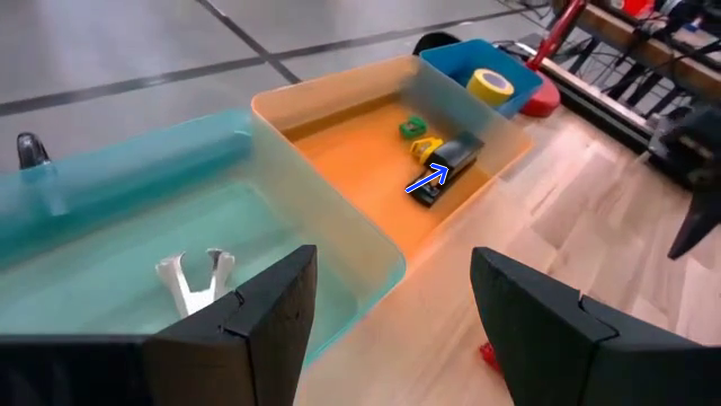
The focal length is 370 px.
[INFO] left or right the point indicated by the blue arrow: right
